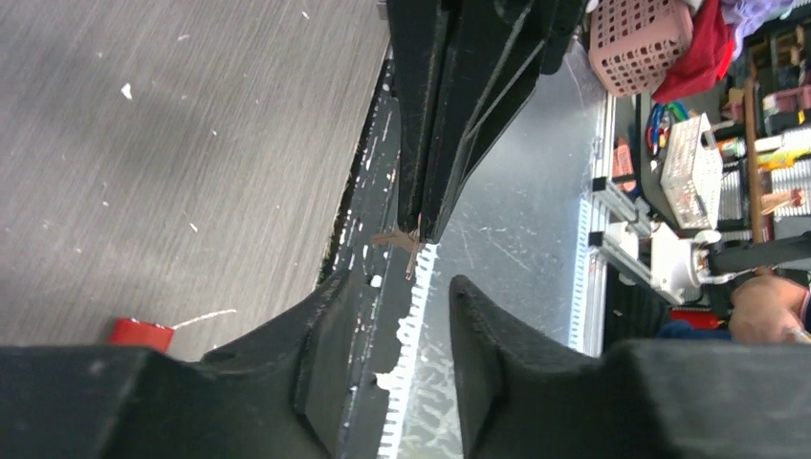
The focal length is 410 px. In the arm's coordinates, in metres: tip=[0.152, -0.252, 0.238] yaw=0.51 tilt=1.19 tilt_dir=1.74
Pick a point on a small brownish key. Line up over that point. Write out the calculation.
Small brownish key: at (405, 243)
Spot straight below the gripper: (212, 298)
Offset right in the image ≈ 0.002 m
Offset up in the image ≈ 0.014 m
Image right, in the arm's axes = (cos(yaw), sin(yaw)) = (cos(0.51), sin(0.51)) = (0.873, 0.488)
Image up, in the arm's axes = (-sin(yaw), cos(yaw)) = (-0.488, 0.873)
Move = offset right · image right + offset up · image up = 0.002 · (0.873, 0.488) + 0.014 · (-0.488, 0.873) = (-0.005, 0.013) m
New position = tip + move = (0.152, -0.252) + (-0.005, 0.013) = (0.147, -0.239) m
Length of the move = √((-0.005)² + 0.013²) = 0.014 m
Lined up before moving (within 0.02 m)? 0.014 < 0.02, so yes
